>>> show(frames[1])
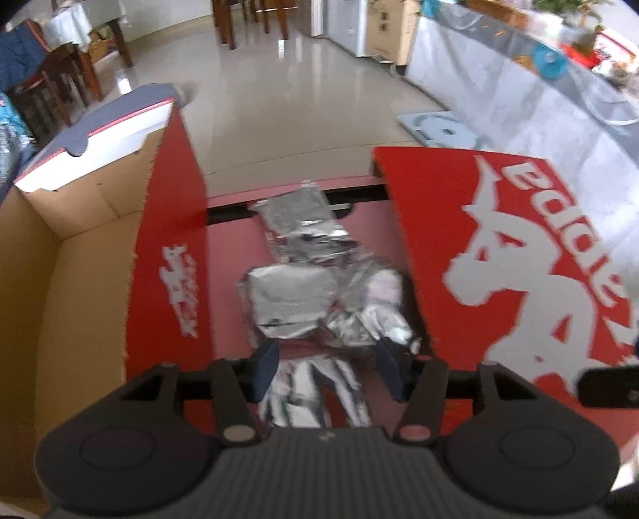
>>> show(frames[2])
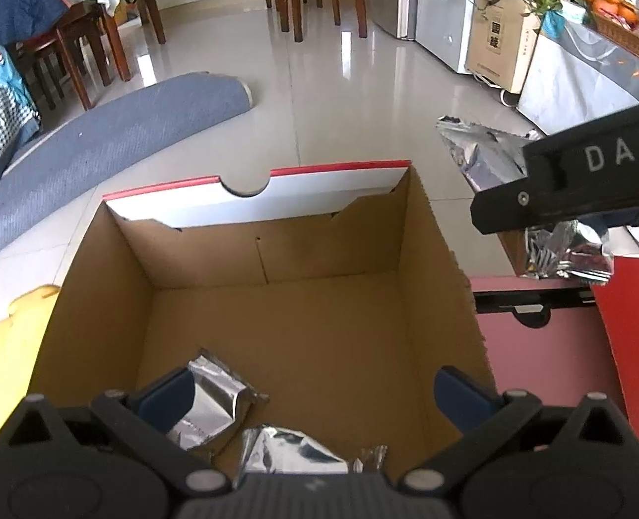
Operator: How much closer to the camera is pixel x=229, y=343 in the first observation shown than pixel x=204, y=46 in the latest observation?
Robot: 1616 mm
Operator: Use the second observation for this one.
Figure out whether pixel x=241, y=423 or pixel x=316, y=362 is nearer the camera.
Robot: Pixel x=241, y=423
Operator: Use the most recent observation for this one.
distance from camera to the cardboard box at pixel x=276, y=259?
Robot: 310 mm
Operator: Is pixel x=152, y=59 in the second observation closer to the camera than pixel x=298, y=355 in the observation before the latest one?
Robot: No
